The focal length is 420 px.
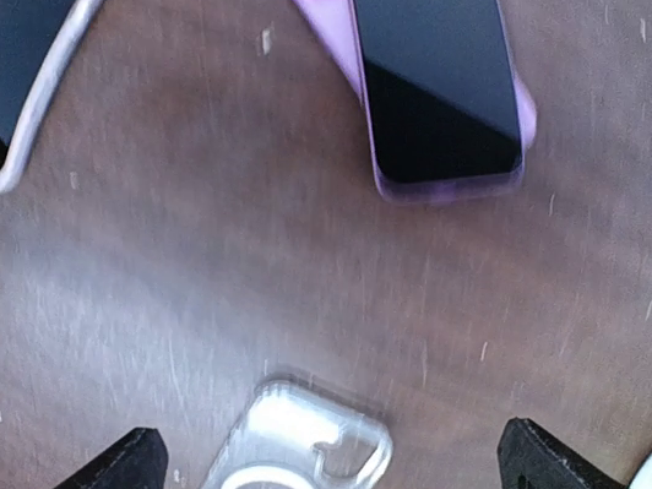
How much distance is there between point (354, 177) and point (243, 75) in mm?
69

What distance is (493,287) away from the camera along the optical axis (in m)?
0.196

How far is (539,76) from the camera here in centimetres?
18.4

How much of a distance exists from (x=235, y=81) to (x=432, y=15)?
0.094 metres

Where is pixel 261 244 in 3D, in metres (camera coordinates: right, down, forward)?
(-0.029, 0.000, 0.185)

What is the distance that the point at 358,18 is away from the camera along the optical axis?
16.4cm

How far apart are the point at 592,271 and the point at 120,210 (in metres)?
0.248

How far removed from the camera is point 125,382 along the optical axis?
0.189 m

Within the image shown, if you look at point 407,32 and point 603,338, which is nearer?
point 407,32

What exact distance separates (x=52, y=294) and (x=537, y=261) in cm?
25.0

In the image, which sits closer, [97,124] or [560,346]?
[97,124]

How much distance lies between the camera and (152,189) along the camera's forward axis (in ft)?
0.584

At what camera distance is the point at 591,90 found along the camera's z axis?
0.612ft

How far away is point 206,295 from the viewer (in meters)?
0.186

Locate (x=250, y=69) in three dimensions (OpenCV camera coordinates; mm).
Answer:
(-34, -79, 174)

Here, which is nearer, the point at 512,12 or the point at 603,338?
the point at 512,12

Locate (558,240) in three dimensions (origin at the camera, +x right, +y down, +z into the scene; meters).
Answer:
(0.122, -0.001, 0.195)

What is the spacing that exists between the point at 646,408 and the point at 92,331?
35.3 cm

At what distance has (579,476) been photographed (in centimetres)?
6.2

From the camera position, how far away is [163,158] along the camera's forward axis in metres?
0.177

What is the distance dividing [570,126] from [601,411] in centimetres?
17.8
